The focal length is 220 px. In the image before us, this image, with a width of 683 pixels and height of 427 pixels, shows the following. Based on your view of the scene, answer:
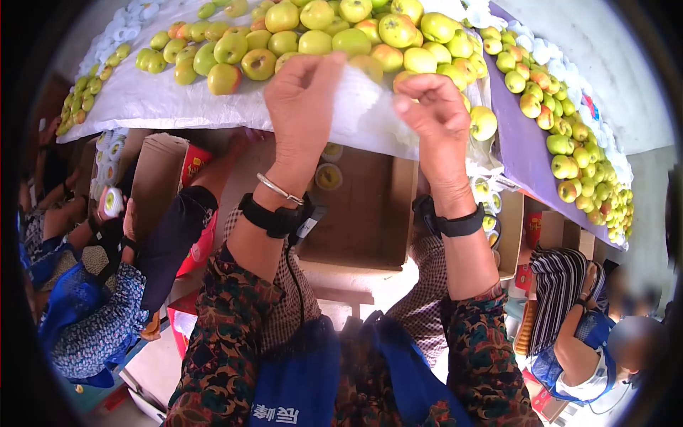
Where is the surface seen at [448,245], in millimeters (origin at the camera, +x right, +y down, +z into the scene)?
(132, 36, 272)

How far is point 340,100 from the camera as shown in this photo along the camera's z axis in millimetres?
202

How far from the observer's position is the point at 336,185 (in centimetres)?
69.7

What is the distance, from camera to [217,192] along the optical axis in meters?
0.52

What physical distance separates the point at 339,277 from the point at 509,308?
81.3 cm

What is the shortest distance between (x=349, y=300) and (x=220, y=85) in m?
0.74

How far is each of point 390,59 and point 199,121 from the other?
0.37 metres

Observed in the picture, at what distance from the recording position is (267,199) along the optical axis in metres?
0.21

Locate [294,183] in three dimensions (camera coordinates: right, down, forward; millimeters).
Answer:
(-56, -35, 211)

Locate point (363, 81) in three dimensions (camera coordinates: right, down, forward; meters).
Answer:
(0.014, -0.143, 0.195)

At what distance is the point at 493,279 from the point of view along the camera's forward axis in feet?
0.81

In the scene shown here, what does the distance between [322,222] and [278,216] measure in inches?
20.87

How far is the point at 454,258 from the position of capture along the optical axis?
10.63 inches

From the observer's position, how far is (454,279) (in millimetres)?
283

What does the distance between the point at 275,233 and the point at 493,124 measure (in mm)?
430

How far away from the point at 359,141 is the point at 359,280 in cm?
54.8

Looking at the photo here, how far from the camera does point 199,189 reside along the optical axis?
499 mm

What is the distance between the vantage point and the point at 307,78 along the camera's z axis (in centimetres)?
19.2
